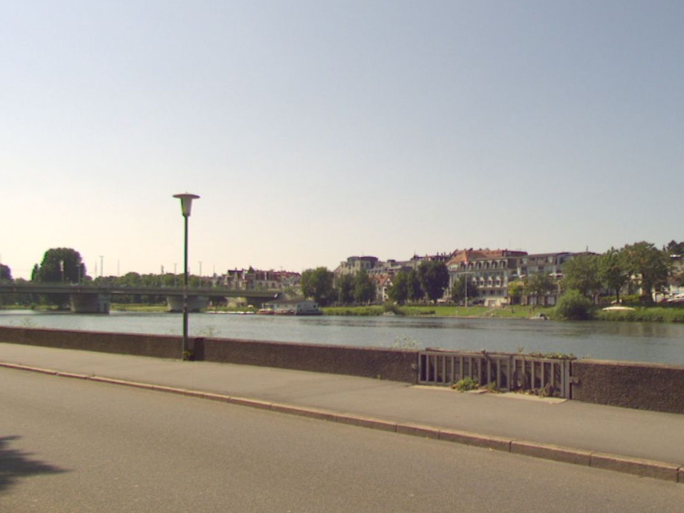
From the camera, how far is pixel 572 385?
9.97 m

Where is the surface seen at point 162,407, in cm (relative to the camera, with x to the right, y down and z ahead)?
(-262, 217, 1075)

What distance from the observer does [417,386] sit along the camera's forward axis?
1209cm

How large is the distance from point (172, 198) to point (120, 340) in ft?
15.7

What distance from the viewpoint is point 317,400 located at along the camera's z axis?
1065cm

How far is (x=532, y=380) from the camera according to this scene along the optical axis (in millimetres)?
10685

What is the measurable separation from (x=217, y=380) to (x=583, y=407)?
275 inches

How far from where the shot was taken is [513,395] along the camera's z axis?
1061 centimetres

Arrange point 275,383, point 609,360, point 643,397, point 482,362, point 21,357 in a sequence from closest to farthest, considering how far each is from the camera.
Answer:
point 643,397 < point 609,360 < point 482,362 < point 275,383 < point 21,357

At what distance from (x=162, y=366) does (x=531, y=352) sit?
377 inches

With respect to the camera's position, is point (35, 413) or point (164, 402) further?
point (164, 402)

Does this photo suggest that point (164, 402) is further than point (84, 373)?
No

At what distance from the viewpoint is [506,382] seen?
36.4ft

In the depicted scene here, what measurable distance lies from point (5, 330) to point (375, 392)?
19.9 m

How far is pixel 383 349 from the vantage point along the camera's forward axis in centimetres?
1323

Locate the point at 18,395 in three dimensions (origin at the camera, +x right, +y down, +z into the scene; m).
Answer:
(-5.34, 2.26, 12.36)

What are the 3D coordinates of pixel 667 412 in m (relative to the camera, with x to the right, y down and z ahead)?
(4.28, 1.99, 8.92)

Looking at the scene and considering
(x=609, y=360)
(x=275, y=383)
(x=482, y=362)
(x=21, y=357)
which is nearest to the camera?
(x=609, y=360)

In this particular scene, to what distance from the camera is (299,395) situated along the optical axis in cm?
1121

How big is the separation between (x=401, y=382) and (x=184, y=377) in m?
4.45

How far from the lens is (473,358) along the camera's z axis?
11364 mm

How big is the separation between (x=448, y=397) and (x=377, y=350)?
2.44 metres

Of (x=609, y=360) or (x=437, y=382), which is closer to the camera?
(x=609, y=360)
